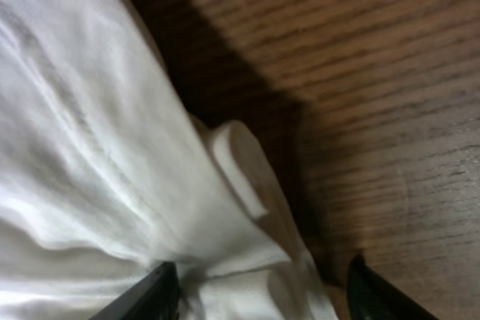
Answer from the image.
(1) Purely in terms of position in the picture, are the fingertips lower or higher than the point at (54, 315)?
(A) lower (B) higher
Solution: B
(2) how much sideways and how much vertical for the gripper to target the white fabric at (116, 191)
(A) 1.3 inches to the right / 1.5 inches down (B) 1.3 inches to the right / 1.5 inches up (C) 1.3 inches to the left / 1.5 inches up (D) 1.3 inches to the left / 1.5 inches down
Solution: C
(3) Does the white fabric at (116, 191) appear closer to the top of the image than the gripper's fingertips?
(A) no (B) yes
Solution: B
